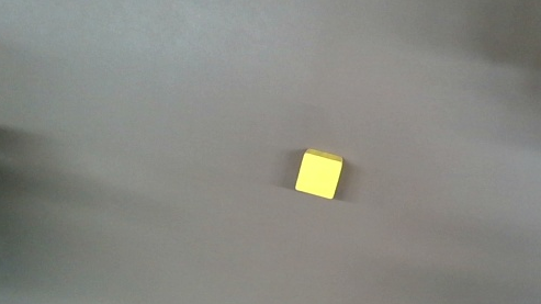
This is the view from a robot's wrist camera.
Width across the yellow block near (318, 172), please. Use inches. Return JSON. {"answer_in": 2.0}
